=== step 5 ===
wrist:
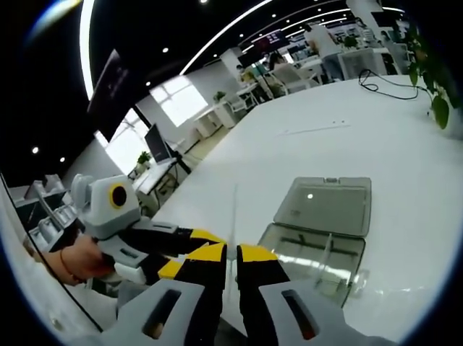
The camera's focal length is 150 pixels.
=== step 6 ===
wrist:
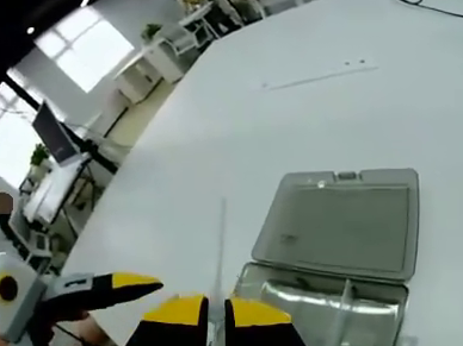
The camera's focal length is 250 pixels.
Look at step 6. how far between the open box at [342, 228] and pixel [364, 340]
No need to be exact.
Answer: about 115 mm
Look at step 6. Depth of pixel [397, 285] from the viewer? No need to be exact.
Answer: about 153 mm
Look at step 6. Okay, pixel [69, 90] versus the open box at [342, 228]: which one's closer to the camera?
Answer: the open box at [342, 228]
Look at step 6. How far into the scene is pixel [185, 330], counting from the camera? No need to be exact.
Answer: about 74 mm
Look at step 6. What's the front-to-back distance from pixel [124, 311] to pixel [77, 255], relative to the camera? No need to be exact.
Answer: about 239 mm
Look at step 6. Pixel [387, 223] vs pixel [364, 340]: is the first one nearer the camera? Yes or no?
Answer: no
